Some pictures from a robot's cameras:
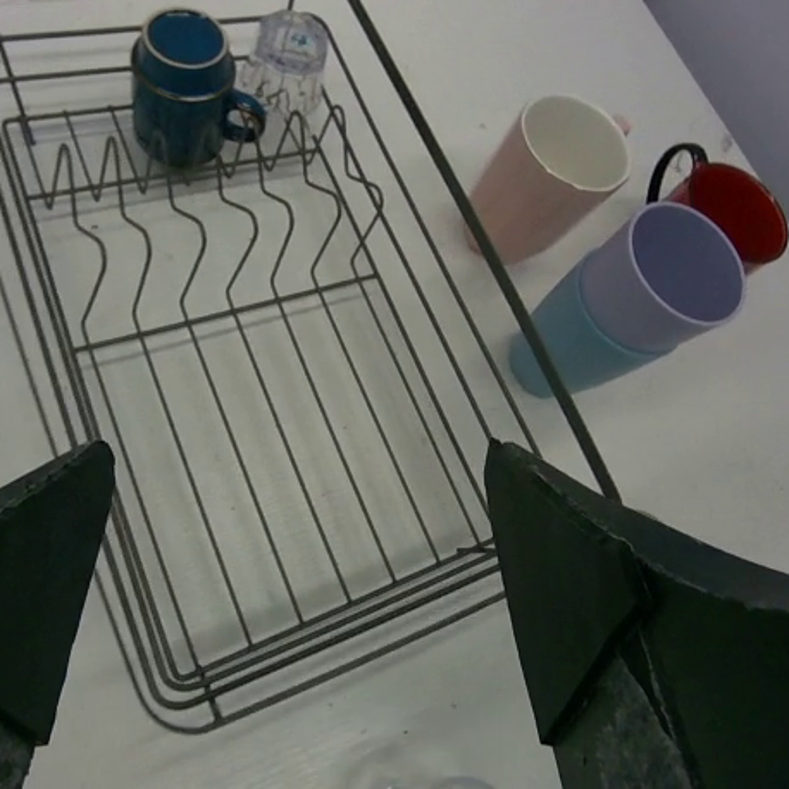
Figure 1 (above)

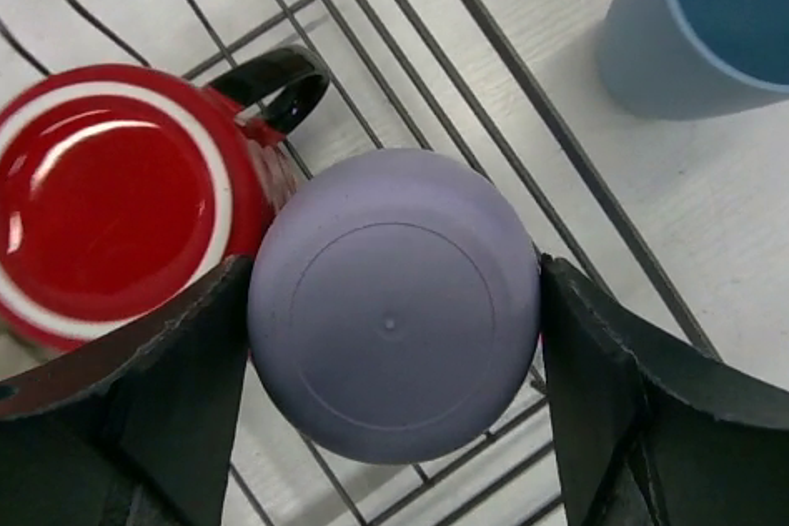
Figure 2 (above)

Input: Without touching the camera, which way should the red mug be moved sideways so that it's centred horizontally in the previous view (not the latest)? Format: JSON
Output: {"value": "left"}
